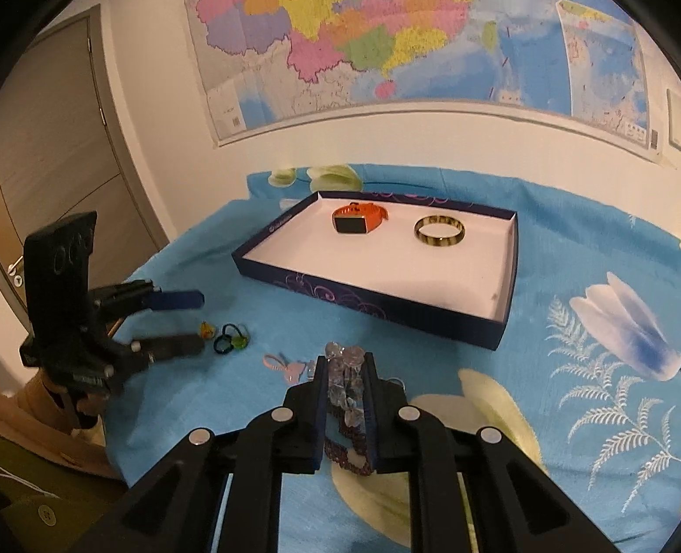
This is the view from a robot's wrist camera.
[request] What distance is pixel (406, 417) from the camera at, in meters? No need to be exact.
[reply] 0.07 m
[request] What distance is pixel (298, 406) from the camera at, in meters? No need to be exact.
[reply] 0.08 m
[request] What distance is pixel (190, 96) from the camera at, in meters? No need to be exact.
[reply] 0.56 m
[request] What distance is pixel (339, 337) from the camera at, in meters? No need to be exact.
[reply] 0.22 m
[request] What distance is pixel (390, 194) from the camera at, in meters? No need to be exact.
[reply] 0.35 m
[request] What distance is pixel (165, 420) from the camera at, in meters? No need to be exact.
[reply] 0.17 m
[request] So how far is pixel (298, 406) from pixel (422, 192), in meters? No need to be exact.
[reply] 0.38 m
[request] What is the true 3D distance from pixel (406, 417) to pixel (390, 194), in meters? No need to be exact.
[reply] 0.32 m
